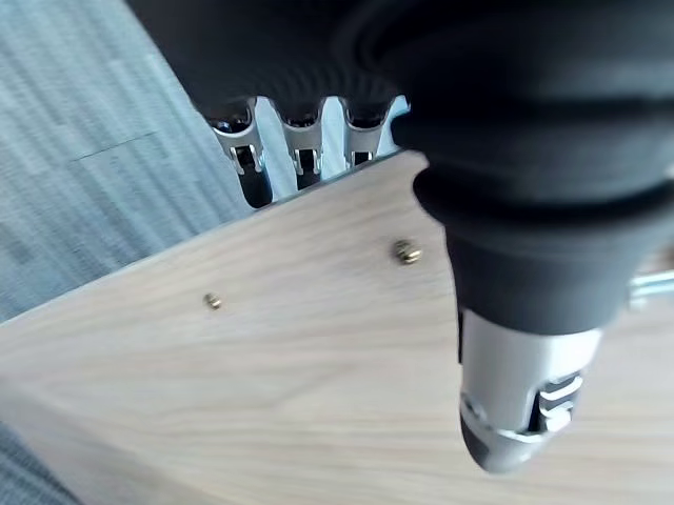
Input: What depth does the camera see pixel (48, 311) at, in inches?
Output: The distance between the lens and pixel (48, 311) is 8.7 inches.
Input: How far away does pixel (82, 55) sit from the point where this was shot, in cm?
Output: Pixel (82, 55) has a depth from the camera of 72.0 centimetres.
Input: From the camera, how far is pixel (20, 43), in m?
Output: Pixel (20, 43) appears at a camera distance of 0.616 metres.
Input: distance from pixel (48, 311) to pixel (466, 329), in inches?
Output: distance from pixel (48, 311) to pixel (466, 329) is roughly 11.0 inches
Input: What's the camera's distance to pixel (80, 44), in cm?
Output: The camera sees pixel (80, 44) at a depth of 72.0 centimetres.
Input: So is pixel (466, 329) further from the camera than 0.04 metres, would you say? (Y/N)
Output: Y
